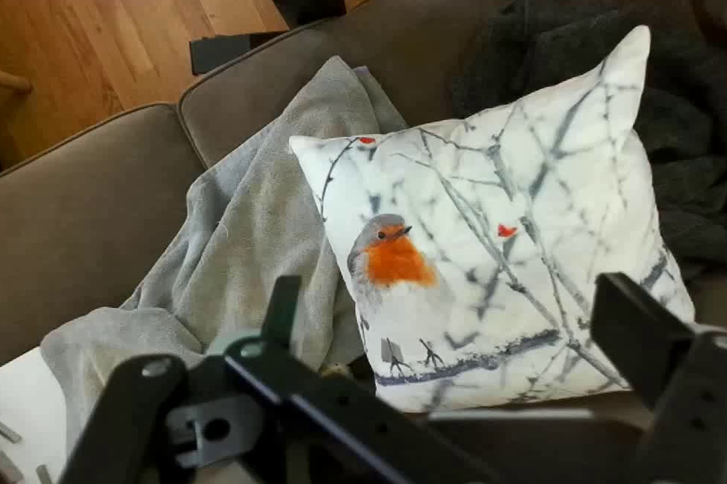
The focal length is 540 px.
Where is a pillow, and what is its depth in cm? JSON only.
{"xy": [485, 207], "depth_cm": 61.5}
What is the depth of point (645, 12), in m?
0.786
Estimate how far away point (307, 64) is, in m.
0.868
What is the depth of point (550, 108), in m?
0.594
